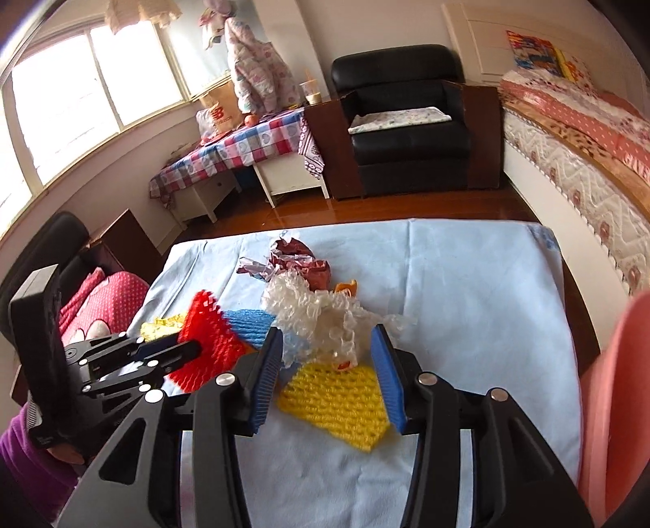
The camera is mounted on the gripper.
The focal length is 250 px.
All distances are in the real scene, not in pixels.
The vector from the point at (217, 172) to the point at (498, 143) has a length of 1548 mm.
Along the camera's viewing axis, the point at (289, 143) is 1160 mm out.
Seen from the camera, of the point at (498, 143) and the point at (345, 386) the further one is the point at (498, 143).
Relative to the camera, the point at (217, 172) sits at a depth of 1352 mm.
The point at (341, 446) and the point at (289, 143) are 1289 mm apart.
The 3D distance between the point at (482, 176) and the point at (345, 386) comes to 1241 mm.
From the camera's viewpoint, the farther of the point at (482, 176) and the point at (341, 446) is the point at (482, 176).
